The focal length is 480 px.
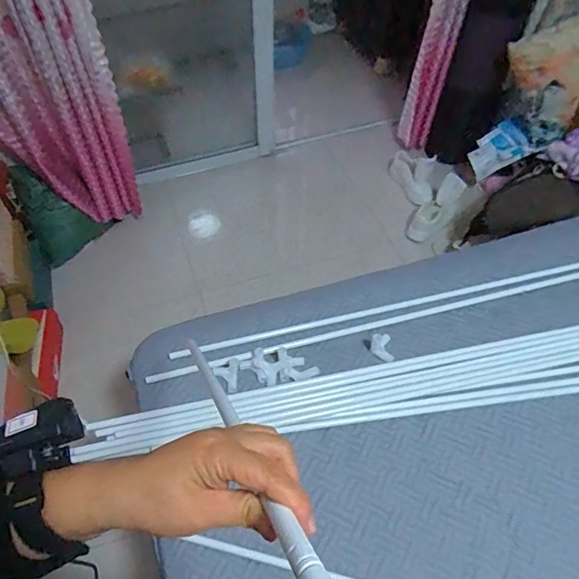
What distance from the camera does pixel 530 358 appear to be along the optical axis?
105.3 centimetres

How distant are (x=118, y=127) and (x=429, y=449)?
148.0 centimetres

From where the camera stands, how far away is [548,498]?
0.872 meters

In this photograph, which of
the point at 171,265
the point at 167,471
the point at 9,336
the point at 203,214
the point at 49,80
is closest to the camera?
the point at 167,471

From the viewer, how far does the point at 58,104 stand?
1.630 meters

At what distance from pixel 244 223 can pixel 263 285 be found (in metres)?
0.388

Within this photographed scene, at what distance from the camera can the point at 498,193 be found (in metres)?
1.819

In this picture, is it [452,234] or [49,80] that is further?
[452,234]

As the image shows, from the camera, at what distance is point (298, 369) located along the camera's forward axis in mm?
1007

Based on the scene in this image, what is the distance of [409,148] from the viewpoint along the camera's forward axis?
7.702 feet

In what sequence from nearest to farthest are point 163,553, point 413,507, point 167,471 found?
point 167,471 < point 163,553 < point 413,507

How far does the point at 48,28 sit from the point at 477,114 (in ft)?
5.495

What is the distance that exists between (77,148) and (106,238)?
39.0 cm

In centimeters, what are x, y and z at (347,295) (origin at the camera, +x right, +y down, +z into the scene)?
(13.0, 1.5, 114.0)

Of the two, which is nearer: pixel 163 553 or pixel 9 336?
pixel 163 553

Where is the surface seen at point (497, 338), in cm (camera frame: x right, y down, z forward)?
(43.8, 10.8, 107.4)

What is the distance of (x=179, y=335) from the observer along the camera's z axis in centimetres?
103.4

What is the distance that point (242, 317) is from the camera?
1080 mm

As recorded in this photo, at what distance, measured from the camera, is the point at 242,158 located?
2.375m

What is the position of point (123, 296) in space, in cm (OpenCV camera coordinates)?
(-66.3, 2.9, 187.2)

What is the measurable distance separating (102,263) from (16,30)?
2.707 ft

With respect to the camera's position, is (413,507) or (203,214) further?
(203,214)

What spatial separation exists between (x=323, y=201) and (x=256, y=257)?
19.35 inches
